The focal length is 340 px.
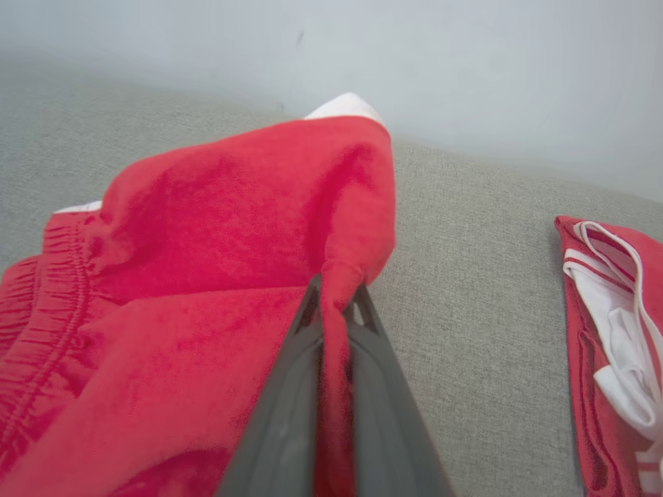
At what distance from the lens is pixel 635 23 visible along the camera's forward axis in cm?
27.7

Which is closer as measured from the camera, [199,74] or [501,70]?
[501,70]

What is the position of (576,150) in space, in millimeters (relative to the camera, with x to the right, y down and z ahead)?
(277, -111, 372)

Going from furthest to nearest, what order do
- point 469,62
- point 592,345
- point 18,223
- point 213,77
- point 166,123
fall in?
point 213,77 > point 469,62 > point 166,123 > point 18,223 > point 592,345

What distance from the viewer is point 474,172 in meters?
0.26

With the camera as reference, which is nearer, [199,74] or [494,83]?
[494,83]

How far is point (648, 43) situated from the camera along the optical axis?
28.3 cm

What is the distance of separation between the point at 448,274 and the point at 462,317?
1.13 inches

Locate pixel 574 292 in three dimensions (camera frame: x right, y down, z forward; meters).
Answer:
(0.144, 0.026, 0.189)

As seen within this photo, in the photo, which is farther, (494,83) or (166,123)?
(494,83)

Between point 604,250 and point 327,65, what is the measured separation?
33.3 cm

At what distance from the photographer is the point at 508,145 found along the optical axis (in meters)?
0.39

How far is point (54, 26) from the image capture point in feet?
1.50

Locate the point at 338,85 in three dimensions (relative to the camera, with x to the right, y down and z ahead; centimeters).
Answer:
(0.9, -18.8, 40.6)

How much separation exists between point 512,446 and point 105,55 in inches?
23.94

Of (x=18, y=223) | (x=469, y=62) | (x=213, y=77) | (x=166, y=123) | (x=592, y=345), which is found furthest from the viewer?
(x=213, y=77)

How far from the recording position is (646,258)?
18.4cm

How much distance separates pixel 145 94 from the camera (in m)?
0.31

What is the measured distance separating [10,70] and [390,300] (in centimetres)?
41.3

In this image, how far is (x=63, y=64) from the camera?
0.50 meters

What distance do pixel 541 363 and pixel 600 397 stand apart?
1.16 inches

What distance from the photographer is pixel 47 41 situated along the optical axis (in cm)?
47.8

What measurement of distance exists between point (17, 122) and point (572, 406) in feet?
1.38
